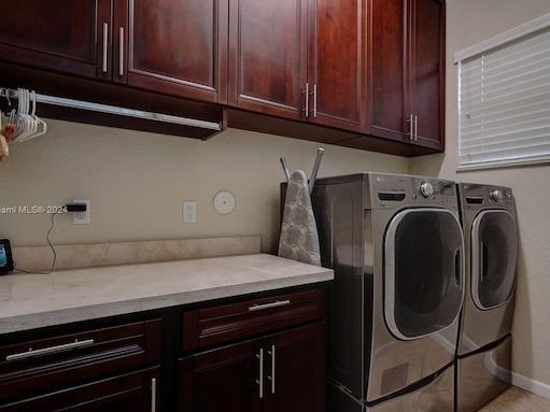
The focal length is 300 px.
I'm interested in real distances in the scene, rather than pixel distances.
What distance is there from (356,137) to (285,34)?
0.78 metres

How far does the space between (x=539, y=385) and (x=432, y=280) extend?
1312 mm

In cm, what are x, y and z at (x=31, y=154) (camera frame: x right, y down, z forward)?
(-106, -22, 130)

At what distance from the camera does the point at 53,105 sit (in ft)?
3.95

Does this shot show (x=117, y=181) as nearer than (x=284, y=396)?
No

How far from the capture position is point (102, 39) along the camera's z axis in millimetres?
1130

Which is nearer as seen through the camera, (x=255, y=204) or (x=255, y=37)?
(x=255, y=37)

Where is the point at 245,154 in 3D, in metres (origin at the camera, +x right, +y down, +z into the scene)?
(-0.18, -0.32, 1.86)

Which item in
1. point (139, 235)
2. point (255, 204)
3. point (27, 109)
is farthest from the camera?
point (255, 204)

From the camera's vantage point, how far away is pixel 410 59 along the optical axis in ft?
7.02

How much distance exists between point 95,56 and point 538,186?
2.54 m

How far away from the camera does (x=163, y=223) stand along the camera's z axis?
1.59 m

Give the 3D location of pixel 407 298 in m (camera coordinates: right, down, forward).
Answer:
(0.60, 0.42, 1.34)

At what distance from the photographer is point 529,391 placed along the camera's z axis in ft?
6.34

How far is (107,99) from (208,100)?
441 mm

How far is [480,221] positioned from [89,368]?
198 cm

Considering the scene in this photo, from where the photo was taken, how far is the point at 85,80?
112 centimetres

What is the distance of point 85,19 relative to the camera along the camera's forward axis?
1.11 metres

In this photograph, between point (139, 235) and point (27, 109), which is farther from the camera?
point (139, 235)

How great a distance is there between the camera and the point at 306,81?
1.63 metres

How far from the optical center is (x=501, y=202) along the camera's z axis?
1911mm

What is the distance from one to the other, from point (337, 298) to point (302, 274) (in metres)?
0.28

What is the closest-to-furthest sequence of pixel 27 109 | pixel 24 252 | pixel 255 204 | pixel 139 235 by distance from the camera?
pixel 27 109
pixel 24 252
pixel 139 235
pixel 255 204
